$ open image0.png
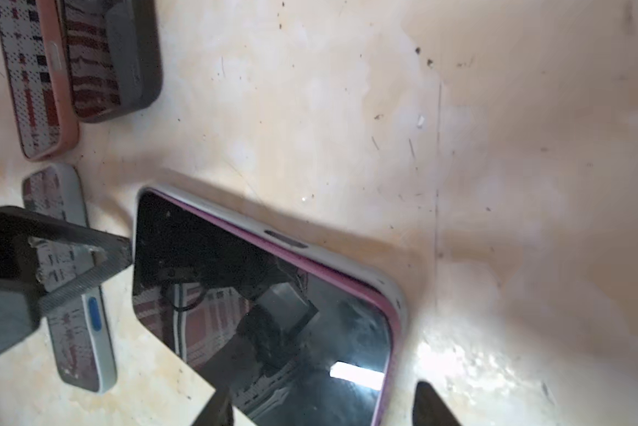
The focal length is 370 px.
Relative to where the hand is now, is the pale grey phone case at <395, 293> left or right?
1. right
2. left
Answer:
1.
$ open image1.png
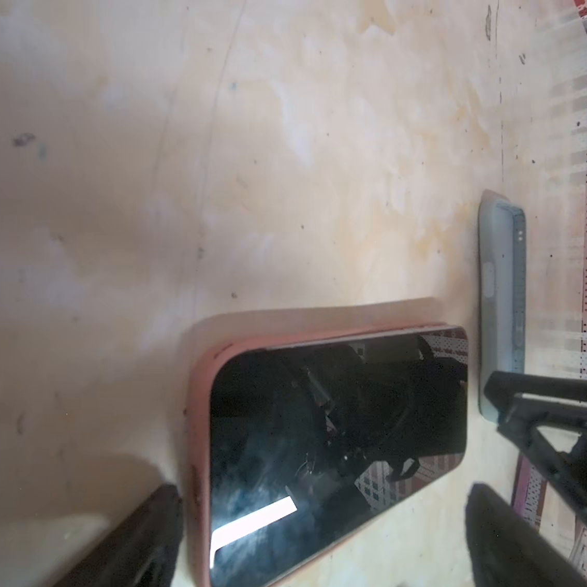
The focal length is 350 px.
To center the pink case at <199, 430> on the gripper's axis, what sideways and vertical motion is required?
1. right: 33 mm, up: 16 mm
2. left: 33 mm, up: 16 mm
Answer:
2.
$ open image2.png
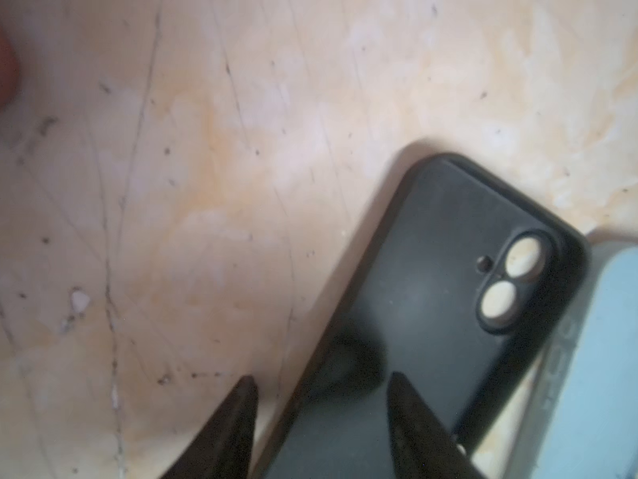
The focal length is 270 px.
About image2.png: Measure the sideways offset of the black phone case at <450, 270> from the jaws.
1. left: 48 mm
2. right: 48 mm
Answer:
2.
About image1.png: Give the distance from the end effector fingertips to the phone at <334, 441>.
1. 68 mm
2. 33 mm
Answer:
2.
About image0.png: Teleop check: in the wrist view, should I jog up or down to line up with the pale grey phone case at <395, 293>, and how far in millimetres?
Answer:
Up: 3 mm.
